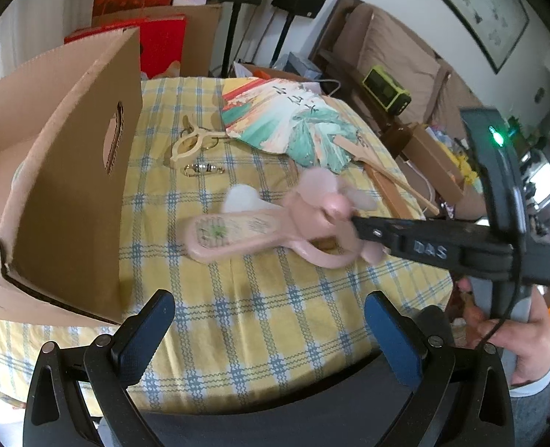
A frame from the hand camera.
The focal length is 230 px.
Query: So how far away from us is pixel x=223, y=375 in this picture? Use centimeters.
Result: 12.0 centimetres
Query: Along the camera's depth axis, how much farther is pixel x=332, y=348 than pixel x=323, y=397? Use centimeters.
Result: 4.7 centimetres
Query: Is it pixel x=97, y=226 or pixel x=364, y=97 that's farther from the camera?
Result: Pixel x=364, y=97
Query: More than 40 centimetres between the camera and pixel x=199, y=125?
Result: No
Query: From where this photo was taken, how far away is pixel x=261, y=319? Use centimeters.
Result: 15.0 centimetres
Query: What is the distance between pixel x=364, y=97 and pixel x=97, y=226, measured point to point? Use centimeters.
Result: 70.9 centimetres
